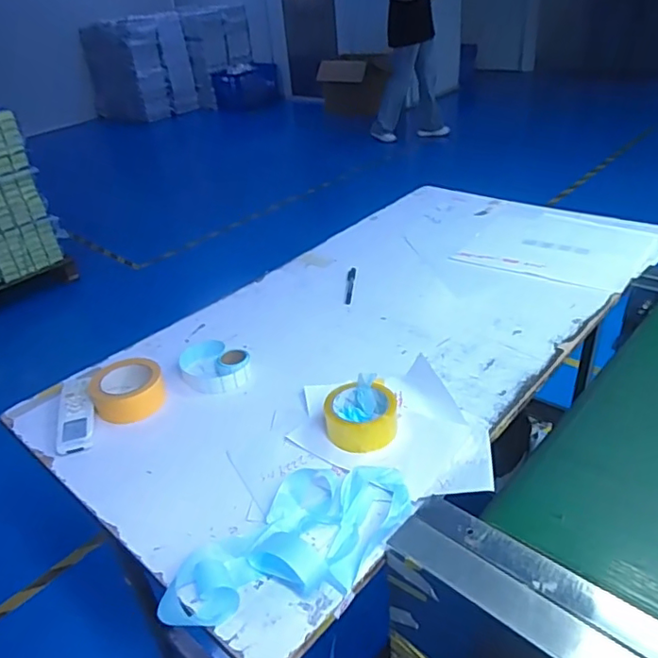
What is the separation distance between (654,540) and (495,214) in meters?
0.95

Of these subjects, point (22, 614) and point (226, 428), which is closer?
point (226, 428)

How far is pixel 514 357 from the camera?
90.9 cm

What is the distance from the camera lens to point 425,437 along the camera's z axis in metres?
0.77

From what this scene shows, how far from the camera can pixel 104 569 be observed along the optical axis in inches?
59.38

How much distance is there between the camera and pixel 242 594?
0.58 meters

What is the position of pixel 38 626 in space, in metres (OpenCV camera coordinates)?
(-0.754, 0.771, 1.417)

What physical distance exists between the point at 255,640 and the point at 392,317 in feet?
2.06

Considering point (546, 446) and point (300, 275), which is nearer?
point (546, 446)

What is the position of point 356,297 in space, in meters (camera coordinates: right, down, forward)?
(0.053, -0.061, 1.118)

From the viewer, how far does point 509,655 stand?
99.9cm

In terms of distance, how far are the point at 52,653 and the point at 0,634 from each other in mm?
143

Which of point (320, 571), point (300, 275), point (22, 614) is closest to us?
point (320, 571)

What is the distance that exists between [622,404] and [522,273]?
0.41 meters

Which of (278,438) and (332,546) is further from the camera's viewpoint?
(278,438)

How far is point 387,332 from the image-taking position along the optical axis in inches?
39.52

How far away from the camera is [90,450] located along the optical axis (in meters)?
0.81

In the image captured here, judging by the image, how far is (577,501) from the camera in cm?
64.3

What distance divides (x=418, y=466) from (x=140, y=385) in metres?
0.45

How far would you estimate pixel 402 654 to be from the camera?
0.70 metres

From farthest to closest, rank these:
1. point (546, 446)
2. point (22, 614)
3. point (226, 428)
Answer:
point (22, 614) > point (226, 428) > point (546, 446)

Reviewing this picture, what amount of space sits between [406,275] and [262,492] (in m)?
0.61

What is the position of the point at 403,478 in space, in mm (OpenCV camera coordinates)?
(93, 188, 707)
